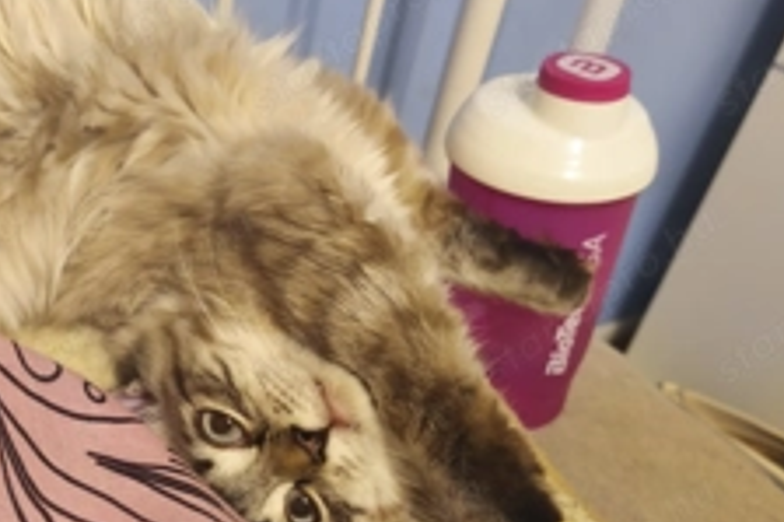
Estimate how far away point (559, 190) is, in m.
0.424
